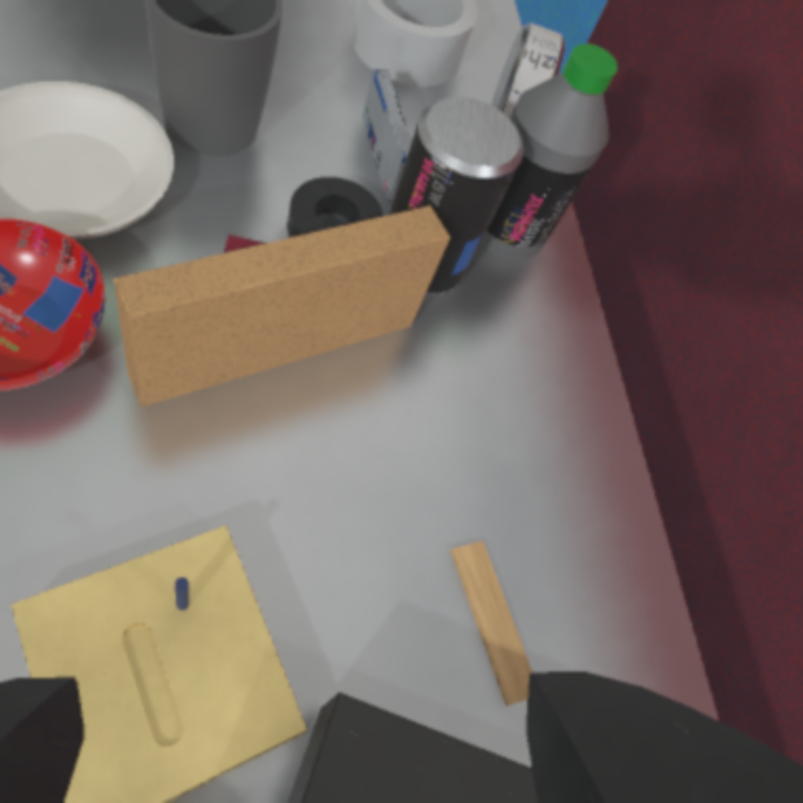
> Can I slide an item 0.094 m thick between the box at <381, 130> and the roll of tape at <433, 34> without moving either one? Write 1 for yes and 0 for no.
0
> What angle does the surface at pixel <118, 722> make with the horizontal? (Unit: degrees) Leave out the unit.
0
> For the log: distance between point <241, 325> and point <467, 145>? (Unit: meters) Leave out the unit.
0.168
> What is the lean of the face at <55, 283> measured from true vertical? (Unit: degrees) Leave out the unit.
54
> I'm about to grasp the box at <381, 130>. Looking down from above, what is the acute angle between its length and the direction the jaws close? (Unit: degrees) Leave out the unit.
77
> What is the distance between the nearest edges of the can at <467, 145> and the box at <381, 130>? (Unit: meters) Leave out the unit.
0.023
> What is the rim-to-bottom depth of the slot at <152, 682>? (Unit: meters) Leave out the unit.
0.004
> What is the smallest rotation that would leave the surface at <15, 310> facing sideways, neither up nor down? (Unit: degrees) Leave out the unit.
90
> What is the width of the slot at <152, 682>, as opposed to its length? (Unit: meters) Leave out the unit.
0.014
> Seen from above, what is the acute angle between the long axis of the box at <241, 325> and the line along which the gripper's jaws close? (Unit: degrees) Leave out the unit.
26
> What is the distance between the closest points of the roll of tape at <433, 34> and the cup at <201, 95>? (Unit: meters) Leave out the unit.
0.117
